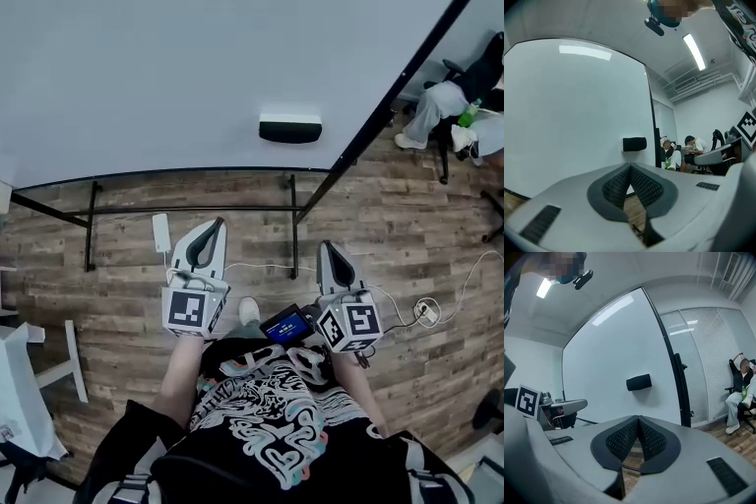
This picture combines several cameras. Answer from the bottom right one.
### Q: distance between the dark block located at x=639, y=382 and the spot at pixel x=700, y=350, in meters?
1.415 meters

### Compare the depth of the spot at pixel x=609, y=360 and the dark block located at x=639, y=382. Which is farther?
The spot at pixel x=609, y=360

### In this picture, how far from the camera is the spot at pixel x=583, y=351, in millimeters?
537 millimeters

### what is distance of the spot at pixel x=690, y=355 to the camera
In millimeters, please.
993 millimeters

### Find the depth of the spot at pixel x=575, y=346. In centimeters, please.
62.1 centimeters

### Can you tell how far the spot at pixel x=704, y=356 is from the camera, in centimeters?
88.6 centimeters

